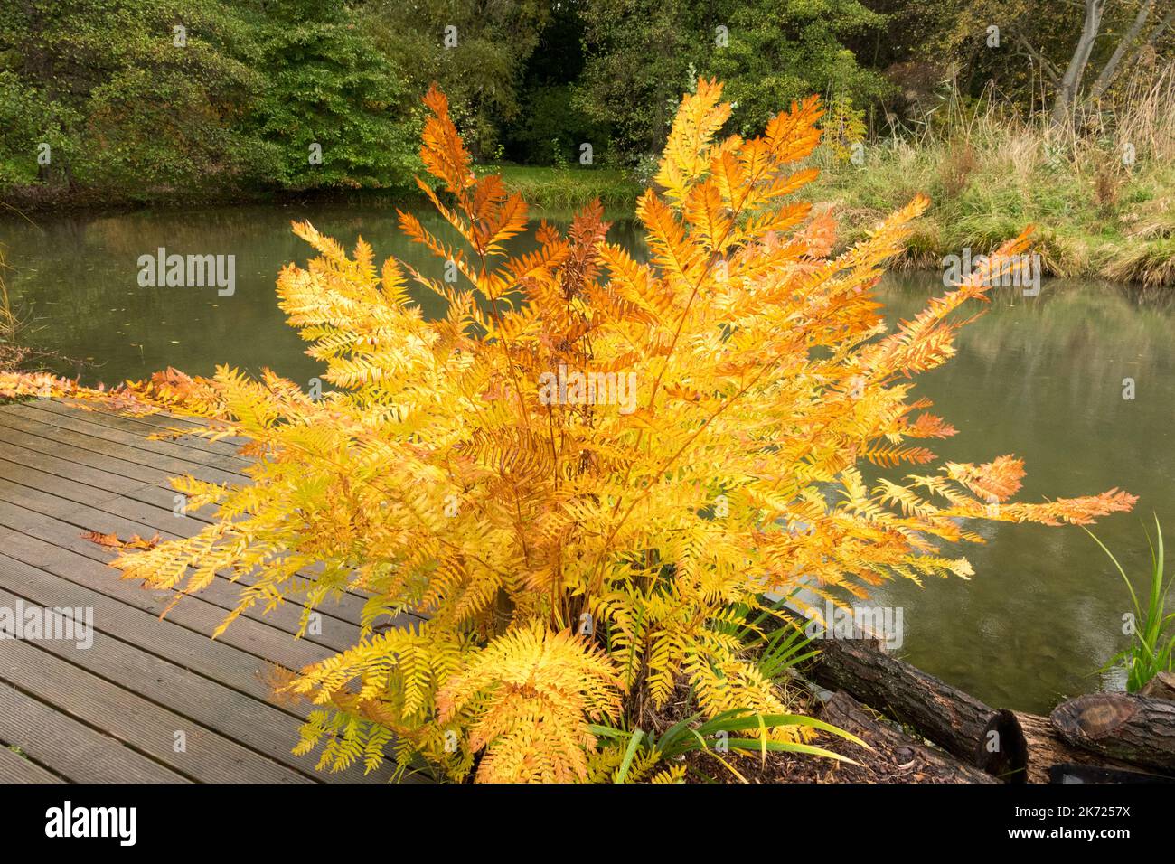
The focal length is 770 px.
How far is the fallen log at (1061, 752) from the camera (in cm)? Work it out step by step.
Endpoints: (1027, 767), (1134, 767)
Actual size ≈ 27.1 cm
Size in the image = 1134 - 1027 = 107 px
Depth = focal length × actual size / size in the image = 770 × 27.1 / 107 = 195.0 cm
